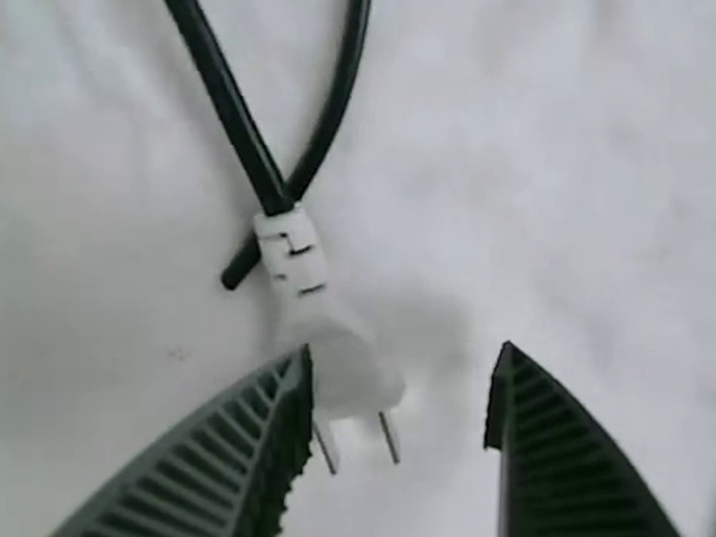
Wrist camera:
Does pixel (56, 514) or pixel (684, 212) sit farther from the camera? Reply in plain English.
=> I think pixel (56, 514).
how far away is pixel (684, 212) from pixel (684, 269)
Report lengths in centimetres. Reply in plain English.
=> They're about 1.1 cm apart.
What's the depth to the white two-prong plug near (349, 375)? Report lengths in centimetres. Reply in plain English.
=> 13.6 cm or so.
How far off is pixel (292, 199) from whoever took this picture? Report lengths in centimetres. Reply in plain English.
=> 12.5 cm.
